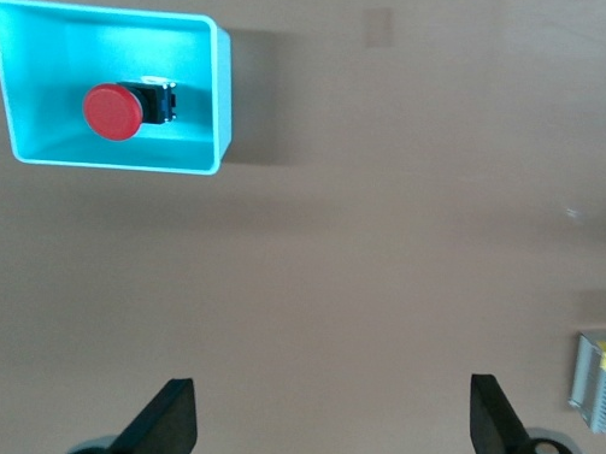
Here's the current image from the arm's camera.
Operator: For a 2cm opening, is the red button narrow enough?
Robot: no
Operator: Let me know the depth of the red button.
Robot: 31.0cm
